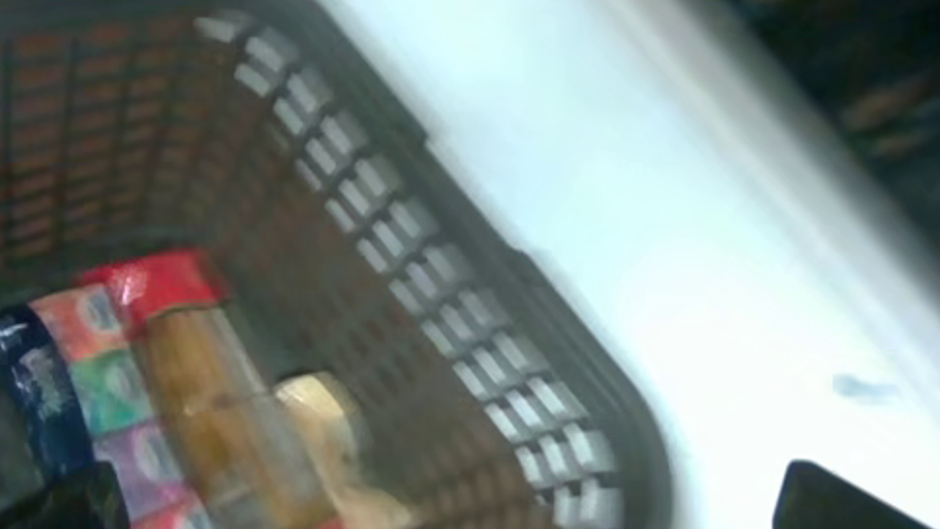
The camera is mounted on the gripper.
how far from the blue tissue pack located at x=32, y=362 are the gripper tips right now 0.392 m
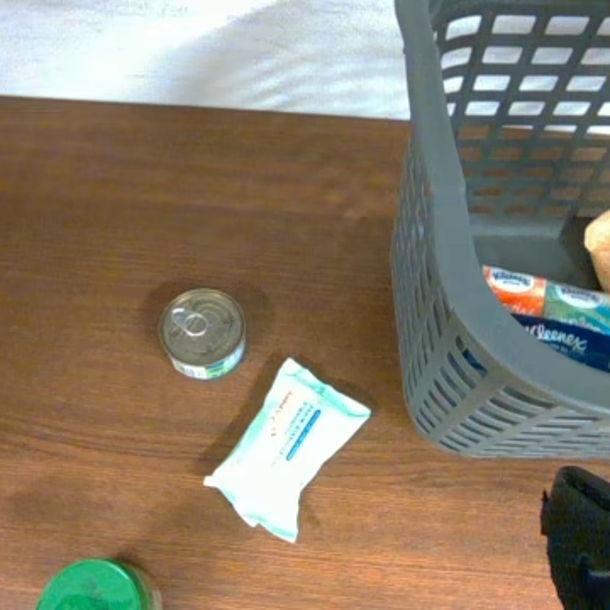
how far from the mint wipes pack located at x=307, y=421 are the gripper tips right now 0.360 m
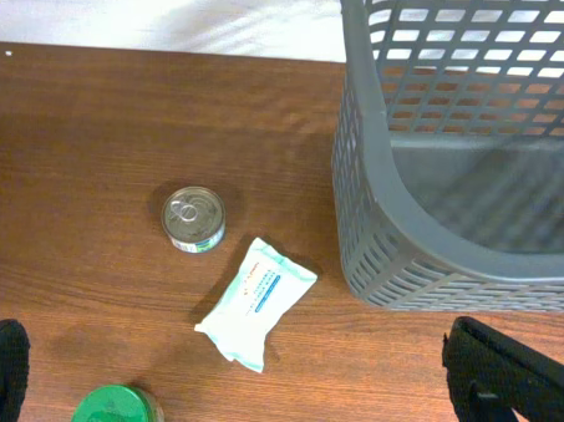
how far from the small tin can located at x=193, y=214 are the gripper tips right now 0.394 m
